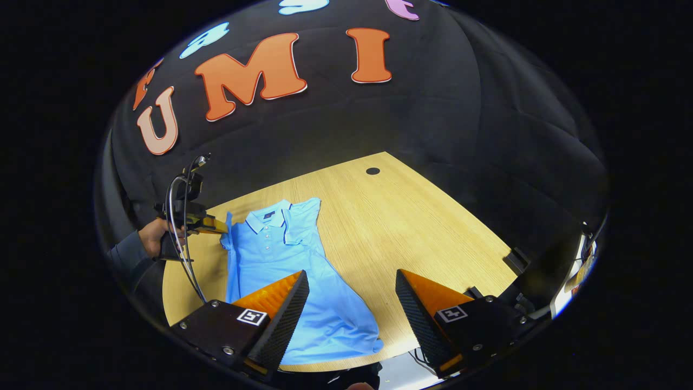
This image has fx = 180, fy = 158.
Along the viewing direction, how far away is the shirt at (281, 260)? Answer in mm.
356 millimetres
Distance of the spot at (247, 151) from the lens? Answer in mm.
528 millimetres
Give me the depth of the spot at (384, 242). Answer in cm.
36.3 centimetres
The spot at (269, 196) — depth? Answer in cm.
61.1 centimetres
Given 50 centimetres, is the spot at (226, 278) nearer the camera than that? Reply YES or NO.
YES
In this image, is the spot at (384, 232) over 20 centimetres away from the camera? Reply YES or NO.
YES
